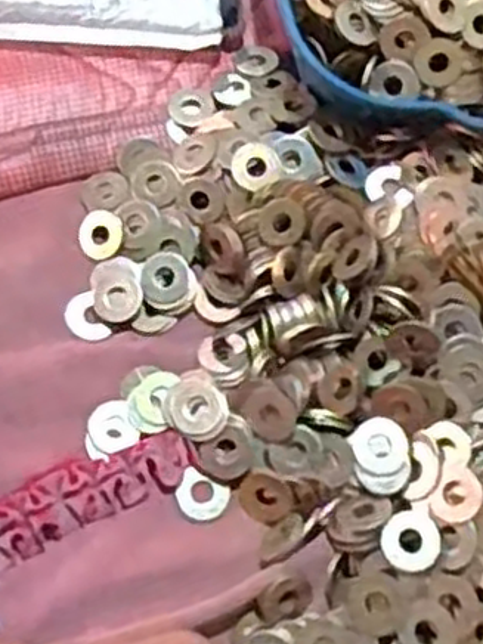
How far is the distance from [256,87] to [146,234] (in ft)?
0.34

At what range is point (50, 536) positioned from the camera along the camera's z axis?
453 mm

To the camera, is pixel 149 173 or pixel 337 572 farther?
pixel 149 173

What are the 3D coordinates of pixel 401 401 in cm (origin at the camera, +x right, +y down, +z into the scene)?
(7.3, 3.5, 46.5)

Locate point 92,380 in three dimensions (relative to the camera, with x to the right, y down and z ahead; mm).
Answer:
(-72, 27, 482)

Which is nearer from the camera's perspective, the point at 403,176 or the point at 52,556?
the point at 52,556

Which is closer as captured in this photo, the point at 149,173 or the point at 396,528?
the point at 396,528

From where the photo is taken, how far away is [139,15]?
513mm

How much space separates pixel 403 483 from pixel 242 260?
12.8 cm

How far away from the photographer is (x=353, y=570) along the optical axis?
45.3 cm

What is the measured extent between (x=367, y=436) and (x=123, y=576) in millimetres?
126

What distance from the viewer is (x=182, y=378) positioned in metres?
0.48

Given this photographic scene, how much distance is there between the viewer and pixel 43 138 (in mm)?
500

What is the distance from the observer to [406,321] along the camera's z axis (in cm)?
46.3

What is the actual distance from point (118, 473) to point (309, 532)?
89mm

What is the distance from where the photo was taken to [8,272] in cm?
48.8

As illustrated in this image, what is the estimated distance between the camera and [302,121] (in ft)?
1.63

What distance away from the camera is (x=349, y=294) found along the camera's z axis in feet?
1.58

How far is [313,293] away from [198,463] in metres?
0.10

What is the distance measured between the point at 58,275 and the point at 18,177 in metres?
0.06

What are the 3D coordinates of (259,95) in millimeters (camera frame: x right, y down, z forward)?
(10, -122, 519)
